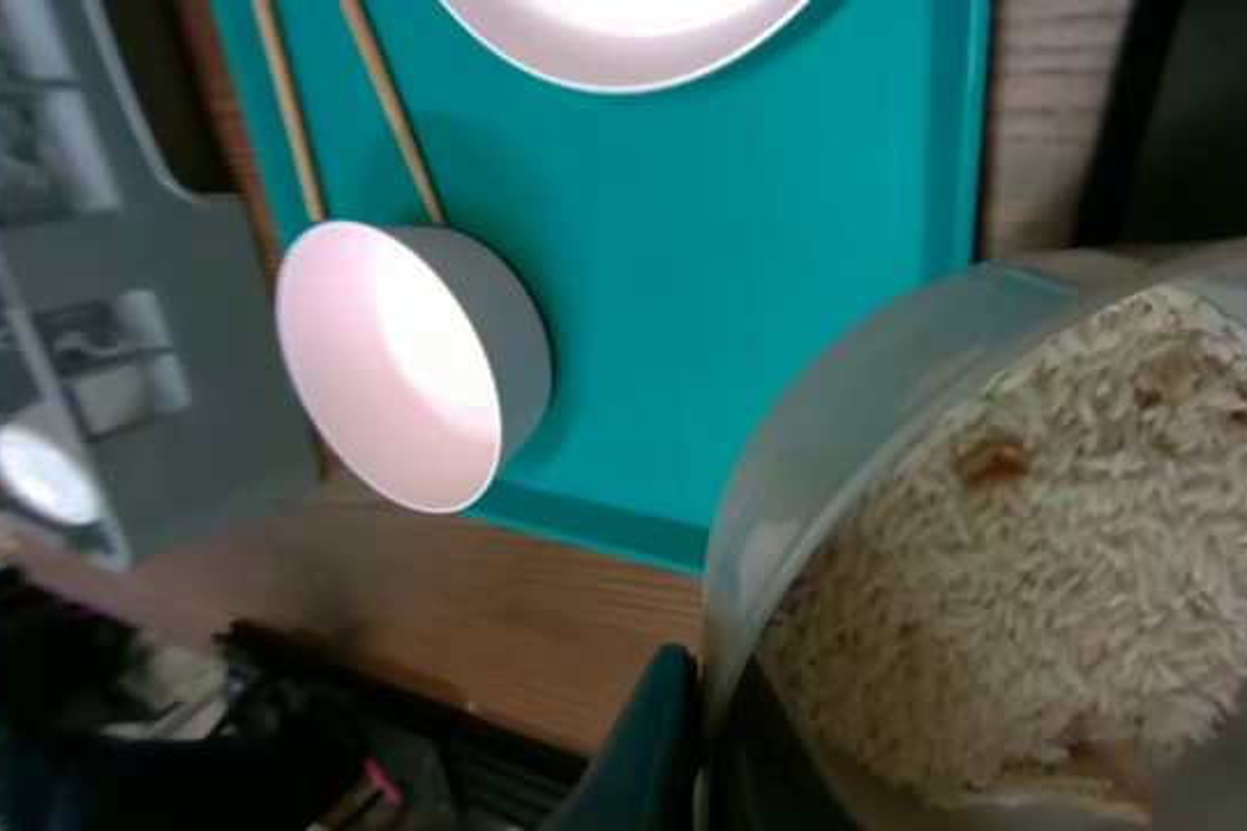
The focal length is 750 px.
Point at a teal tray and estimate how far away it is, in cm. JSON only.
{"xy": [712, 215], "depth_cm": 25.1}
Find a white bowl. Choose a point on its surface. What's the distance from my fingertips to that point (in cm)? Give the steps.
Where the fingertips would meet: at (700, 687), depth ≈ 9.5 cm
White bowl: at (414, 342), depth ≈ 32.7 cm
Forward = object depth − fingertip depth = 32.7 − 9.5 = 23.2 cm
Right of the fingertips ≈ -12.6 cm
Down from the fingertips ≈ -6.5 cm
Total distance = √(forward² + right² + down²) = √(23.2² + (-12.6)² + (-6.5)²) = 27.2 cm
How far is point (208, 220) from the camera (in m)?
0.356
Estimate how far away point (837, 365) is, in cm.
10.9
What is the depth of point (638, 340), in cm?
28.5
